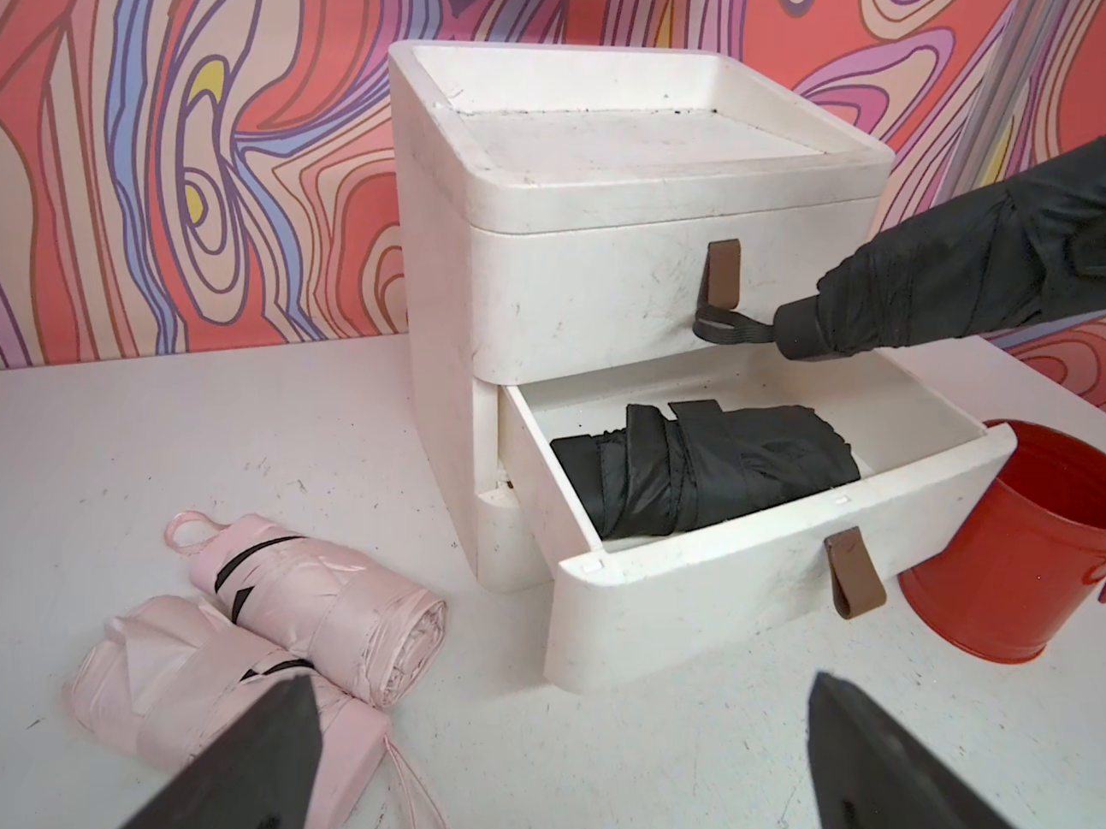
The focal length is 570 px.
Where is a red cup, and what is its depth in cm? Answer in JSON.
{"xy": [1054, 534], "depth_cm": 31.9}
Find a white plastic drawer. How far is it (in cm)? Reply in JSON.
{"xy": [654, 601], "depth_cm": 23.2}
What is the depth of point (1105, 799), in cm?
30.5
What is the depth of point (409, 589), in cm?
33.4
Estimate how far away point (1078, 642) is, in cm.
38.3
